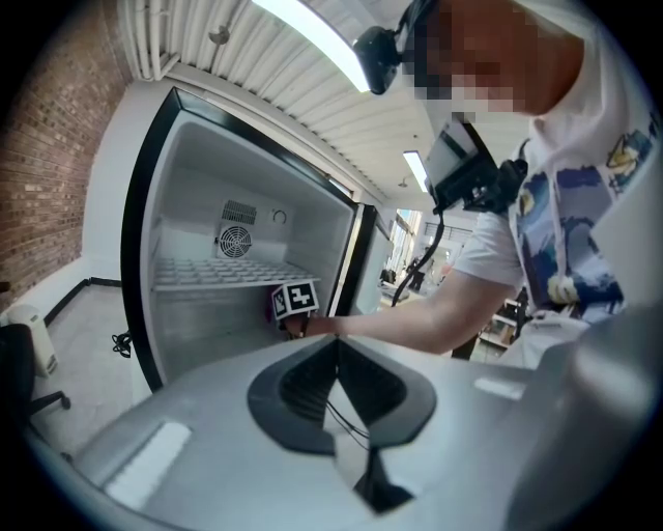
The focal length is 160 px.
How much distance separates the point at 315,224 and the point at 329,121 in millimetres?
2348

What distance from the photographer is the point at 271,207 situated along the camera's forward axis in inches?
14.64

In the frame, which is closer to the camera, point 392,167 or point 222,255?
point 222,255

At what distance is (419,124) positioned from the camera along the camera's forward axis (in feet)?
4.50

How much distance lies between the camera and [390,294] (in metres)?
1.33

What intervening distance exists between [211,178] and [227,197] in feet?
0.17

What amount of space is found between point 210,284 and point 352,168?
350.3 cm

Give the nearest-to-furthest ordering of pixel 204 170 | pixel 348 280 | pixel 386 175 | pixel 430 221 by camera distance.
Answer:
pixel 204 170
pixel 348 280
pixel 386 175
pixel 430 221

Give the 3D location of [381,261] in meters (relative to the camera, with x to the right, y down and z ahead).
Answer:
(0.181, 0.003, 0.567)

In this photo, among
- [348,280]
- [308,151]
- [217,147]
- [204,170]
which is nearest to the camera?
[217,147]

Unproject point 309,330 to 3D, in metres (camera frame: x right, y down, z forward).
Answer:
(-0.047, 0.136, 0.289)

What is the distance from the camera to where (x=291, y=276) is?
334 millimetres

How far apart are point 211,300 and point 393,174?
11.494ft

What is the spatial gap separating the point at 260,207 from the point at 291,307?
0.806ft

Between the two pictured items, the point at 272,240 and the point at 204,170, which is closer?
the point at 204,170

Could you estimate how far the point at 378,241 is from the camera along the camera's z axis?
0.42m

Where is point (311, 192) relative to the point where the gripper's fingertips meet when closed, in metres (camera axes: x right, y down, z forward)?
(-0.047, -0.175, 0.151)

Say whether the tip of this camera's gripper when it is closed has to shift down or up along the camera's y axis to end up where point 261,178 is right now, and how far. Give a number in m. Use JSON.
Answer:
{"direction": "up", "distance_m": 0.192}

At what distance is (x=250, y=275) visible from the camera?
0.26 meters

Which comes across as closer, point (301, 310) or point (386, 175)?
point (301, 310)

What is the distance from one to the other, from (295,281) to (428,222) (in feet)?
15.25

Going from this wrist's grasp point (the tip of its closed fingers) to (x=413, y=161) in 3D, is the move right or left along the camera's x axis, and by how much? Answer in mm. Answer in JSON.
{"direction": "right", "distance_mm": 1022}

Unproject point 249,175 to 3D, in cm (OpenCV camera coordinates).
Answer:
(-13.9, -14.1, 22.2)

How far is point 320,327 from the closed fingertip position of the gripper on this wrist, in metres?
0.19

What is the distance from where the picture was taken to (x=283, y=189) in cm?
27.4

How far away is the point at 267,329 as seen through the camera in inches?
16.93

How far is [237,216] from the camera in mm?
310
